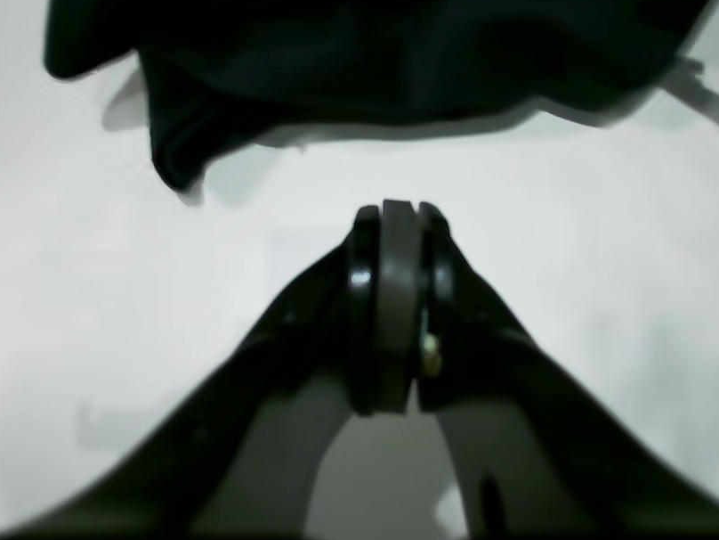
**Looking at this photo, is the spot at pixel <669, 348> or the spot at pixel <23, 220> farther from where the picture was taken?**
The spot at pixel <23, 220>

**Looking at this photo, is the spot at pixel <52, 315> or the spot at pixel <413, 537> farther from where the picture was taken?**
The spot at pixel <52, 315>

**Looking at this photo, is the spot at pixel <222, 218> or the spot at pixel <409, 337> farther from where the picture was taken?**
The spot at pixel <222, 218>

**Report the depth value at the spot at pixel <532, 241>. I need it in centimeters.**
18 centimeters

